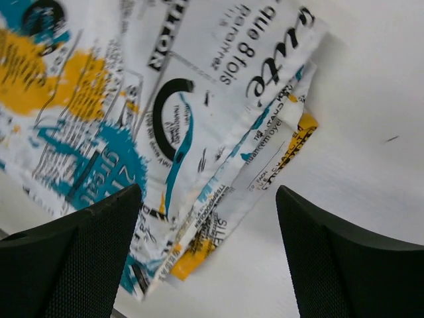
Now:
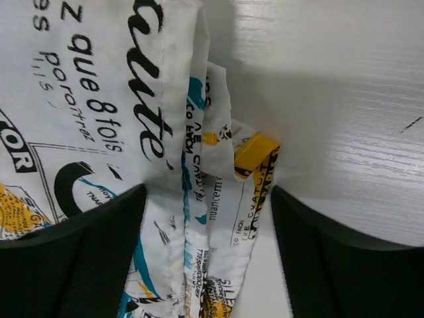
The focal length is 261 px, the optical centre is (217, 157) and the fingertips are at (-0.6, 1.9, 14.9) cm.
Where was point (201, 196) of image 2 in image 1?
[260, 136]
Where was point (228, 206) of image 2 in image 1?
[263, 157]
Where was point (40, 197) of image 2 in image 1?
[147, 90]
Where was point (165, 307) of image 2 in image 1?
[164, 228]
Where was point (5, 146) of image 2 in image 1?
[155, 45]
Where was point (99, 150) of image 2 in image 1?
[212, 78]
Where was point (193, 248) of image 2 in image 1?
[216, 183]
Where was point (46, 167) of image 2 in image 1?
[166, 72]
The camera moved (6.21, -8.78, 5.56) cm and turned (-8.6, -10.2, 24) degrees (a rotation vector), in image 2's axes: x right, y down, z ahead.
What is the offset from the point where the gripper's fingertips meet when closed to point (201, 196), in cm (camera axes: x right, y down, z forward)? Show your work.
Match in image 1: (260, 136)
Lens distortion: small
With the camera's turn undone = (260, 136) rotated by (8.6, 10.2, -24) degrees = (288, 68)
Parallax in y = 68 - 196 = -128 px
Pixels from centre = 68 - 157 = -89 px
Depth = (focal length * move down - pixels from centre * move ahead) / parallax = (261 * (-8.78) - (-89) * 5.56) / (-128) = (-2291.58 - (-494.84)) / (-128) = -1796.74 / (-128) = 14.0 cm
Right of the camera = (x - centre x) * depth / focal length = (201 - 217) * 14.0 / 261 = -0.9 cm
Down from the camera = (y - centre y) * depth / focal length = (196 - 157) * 14.0 / 261 = 2.1 cm
From the fingertips = (right, down, depth) - fingertips = (-0.9, 2.1, 14.0) - (-0.6, 1.9, 14.9) = (-0.3, 0.2, -0.9) cm
Would closing now pinch that exact spot? yes
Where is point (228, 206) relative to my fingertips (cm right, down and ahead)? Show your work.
Match in image 1: (263, 157)
Lens distortion: small
With the camera's turn undone = (263, 157) rotated by (8.6, 10.2, -24) degrees = (300, 87)
Parallax in y = 87 - 206 = -119 px
Pixels from centre = 87 - 157 = -70 px
Depth = (focal length * move down - pixels from centre * move ahead) / parallax = (261 * (-8.78) - (-70) * 5.56) / (-119) = (-2291.58 - (-389.2)) / (-119) = -1902.38 / (-119) = 16.0 cm
Right of the camera = (x - centre x) * depth / focal length = (228 - 217) * 16.0 / 261 = 0.7 cm
Down from the camera = (y - centre y) * depth / focal length = (206 - 157) * 16.0 / 261 = 3.0 cm
From the fingertips = (right, down, depth) - fingertips = (0.7, 3.0, 16.0) - (-0.6, 1.9, 14.9) = (1.3, 1.1, 1.1) cm
Would closing now pinch that exact spot? maybe
